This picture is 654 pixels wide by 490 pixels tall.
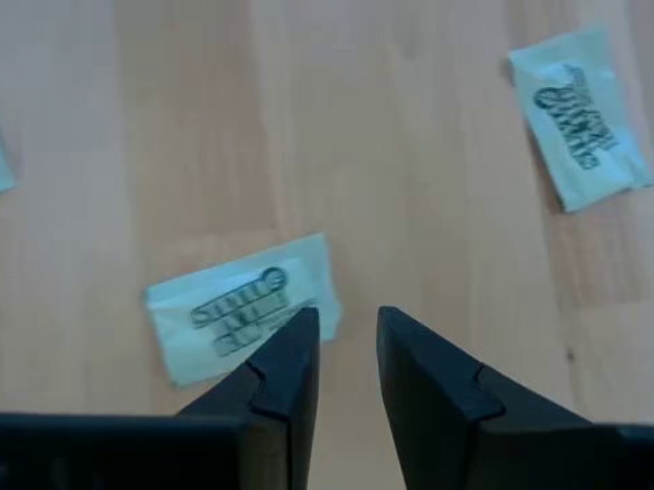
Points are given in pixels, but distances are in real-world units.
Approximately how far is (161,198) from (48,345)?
2.37 inches

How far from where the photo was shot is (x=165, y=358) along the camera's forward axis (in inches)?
5.49

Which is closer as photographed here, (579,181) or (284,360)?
(284,360)

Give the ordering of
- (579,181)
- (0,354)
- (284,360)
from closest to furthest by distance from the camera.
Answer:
(284,360) → (0,354) → (579,181)

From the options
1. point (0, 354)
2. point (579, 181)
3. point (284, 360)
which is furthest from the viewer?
point (579, 181)

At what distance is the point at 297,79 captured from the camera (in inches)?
6.11

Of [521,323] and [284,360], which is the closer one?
[284,360]

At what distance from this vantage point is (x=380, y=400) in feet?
0.48

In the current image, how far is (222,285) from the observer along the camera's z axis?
0.473 feet

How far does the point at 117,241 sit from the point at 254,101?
0.219 ft

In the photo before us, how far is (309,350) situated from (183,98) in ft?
0.36

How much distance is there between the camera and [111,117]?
14.5cm

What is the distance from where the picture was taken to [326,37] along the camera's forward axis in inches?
6.23

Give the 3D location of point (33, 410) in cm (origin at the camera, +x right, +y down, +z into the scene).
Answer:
(-9.4, 5.3, 13.3)

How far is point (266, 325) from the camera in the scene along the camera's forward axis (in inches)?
5.70

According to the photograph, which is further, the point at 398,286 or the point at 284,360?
the point at 398,286

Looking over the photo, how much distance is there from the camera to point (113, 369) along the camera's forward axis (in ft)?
0.45

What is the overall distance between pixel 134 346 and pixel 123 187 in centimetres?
5.3

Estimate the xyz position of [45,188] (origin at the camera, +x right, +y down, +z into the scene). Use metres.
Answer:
(-0.094, -0.019, 0.140)

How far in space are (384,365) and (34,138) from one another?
0.443ft

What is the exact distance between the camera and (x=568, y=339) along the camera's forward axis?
0.16 meters

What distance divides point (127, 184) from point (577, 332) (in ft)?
0.54

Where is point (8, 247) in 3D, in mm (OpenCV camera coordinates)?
(-105, 1, 137)
